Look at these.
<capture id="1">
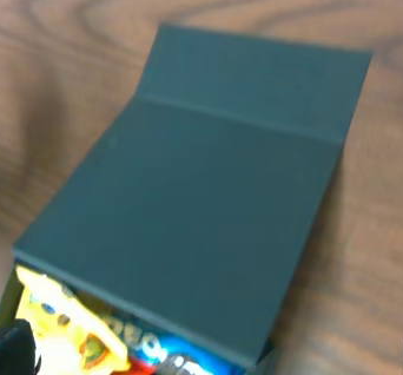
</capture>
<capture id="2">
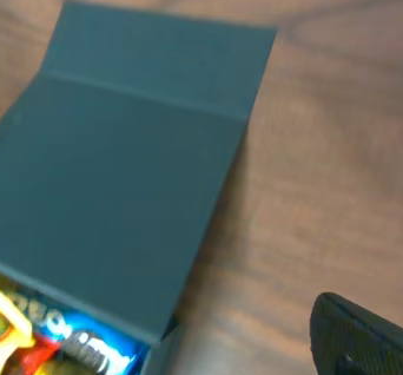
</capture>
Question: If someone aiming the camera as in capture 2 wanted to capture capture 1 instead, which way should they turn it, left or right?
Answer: left

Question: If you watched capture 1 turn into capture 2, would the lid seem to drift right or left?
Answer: left

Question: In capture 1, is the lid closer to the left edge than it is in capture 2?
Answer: no

